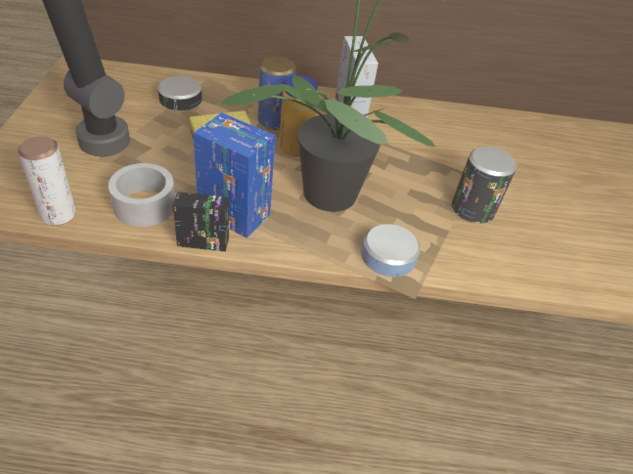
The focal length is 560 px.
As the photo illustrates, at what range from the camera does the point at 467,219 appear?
93.3 centimetres

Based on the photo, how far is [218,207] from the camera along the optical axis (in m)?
0.777

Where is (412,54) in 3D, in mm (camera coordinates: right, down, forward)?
(224, -428, 1314)

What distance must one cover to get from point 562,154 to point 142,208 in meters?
0.802

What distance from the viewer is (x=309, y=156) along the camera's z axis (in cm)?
84.4

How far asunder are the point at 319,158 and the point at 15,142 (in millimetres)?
561

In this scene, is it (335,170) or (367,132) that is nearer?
(367,132)

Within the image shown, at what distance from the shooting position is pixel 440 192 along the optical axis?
0.989 meters

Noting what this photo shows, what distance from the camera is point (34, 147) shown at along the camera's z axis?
754 millimetres

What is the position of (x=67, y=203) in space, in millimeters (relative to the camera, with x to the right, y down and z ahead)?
(-376, -50, 819)

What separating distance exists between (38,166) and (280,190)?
0.378 metres

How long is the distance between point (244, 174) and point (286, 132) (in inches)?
9.32

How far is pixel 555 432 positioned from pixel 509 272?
0.911 metres

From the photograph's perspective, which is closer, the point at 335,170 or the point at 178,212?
the point at 178,212

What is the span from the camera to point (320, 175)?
0.859 meters

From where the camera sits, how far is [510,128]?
115.9 centimetres

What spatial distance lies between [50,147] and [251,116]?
43.1 centimetres

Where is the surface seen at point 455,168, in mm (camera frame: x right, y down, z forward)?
(257, -127, 1043)

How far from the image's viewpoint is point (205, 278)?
180.1 cm

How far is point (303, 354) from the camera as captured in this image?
1639 millimetres
